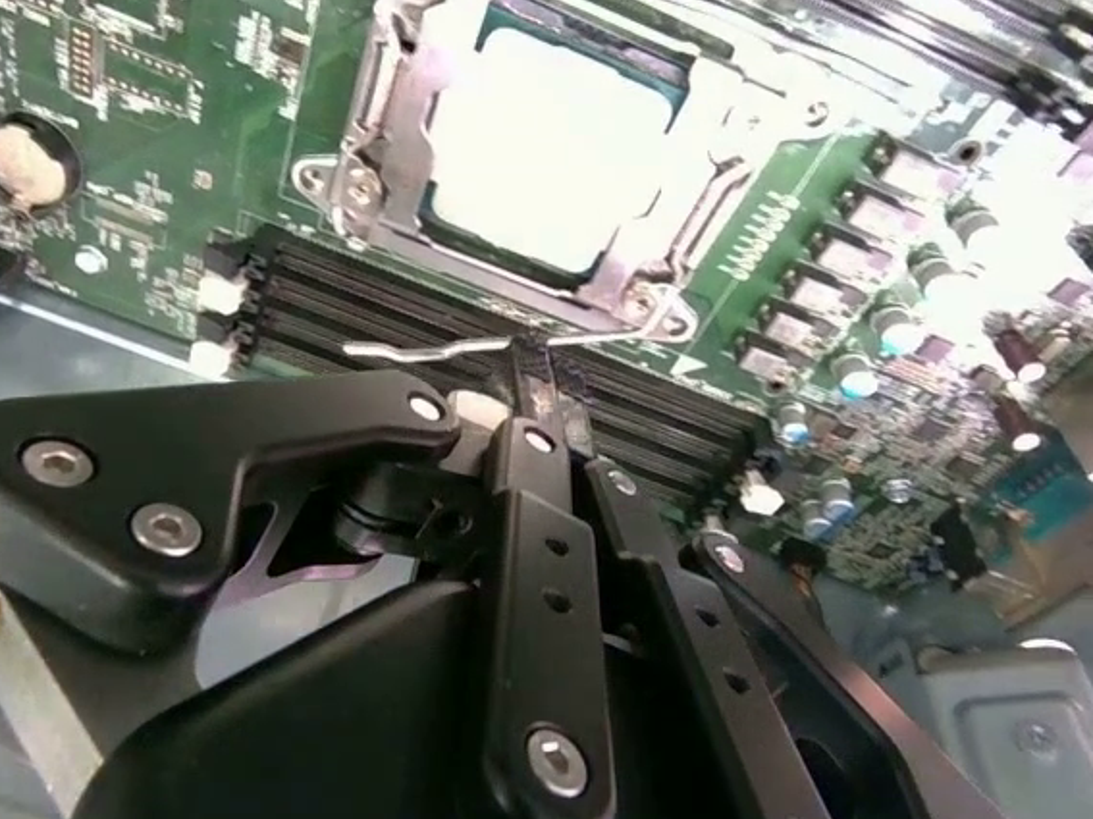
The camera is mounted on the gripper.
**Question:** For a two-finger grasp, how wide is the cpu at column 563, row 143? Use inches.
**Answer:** About 1.9 in, judging by the image.

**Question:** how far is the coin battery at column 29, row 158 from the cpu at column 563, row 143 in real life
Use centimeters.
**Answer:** Around 12.5 cm.

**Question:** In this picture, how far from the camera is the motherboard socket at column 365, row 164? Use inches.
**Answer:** Approximately 6.6 in.

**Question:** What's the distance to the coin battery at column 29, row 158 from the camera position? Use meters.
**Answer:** It's roughly 0.178 m from the lens.

